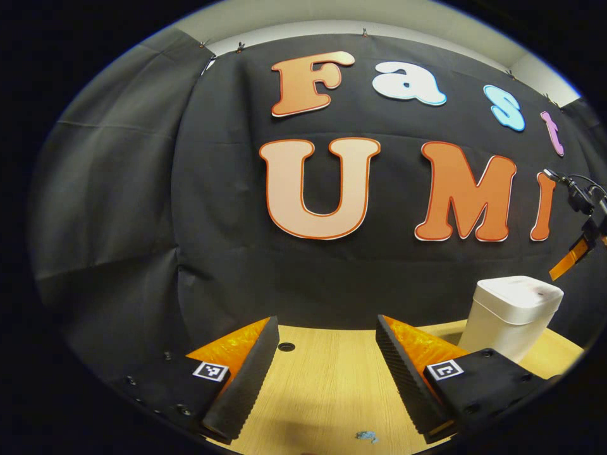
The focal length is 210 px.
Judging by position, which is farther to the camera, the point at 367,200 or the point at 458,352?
the point at 367,200

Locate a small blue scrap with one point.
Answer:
(366, 436)

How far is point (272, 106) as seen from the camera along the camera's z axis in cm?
55.1

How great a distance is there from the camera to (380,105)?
1.529ft

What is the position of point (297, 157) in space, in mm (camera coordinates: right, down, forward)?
(-21, -230, 552)

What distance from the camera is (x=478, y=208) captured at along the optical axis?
0.433 m

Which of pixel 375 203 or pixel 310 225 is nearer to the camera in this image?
pixel 375 203

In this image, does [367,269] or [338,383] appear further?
[367,269]

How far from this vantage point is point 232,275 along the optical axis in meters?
0.617

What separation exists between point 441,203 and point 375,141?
0.273 meters

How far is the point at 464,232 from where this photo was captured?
46.0cm

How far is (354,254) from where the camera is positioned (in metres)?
0.555

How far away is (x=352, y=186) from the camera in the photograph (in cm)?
52.3

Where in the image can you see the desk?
(325, 385)

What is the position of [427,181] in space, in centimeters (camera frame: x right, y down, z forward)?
(33.7, -14.6, 46.7)

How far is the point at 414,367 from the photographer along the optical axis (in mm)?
64

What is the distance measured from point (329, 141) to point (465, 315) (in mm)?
831

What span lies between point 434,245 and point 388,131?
39.5 cm

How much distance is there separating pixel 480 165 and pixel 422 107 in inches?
10.59
